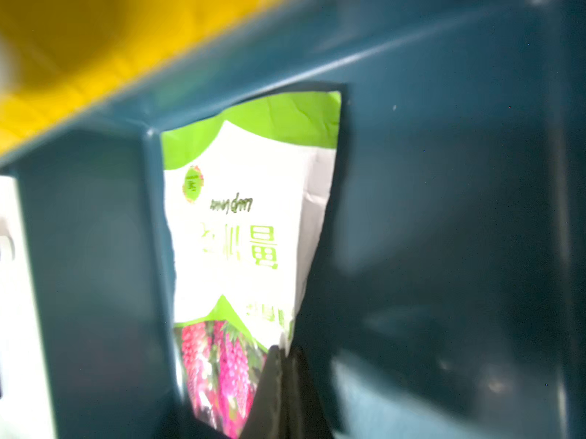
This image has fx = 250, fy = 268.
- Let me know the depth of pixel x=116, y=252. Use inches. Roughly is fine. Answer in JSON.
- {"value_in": 5}
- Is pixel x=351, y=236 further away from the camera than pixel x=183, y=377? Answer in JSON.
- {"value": false}
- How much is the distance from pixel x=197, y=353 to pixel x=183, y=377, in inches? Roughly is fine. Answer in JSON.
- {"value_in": 1}
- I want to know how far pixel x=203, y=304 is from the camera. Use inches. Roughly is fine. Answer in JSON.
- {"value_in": 5}
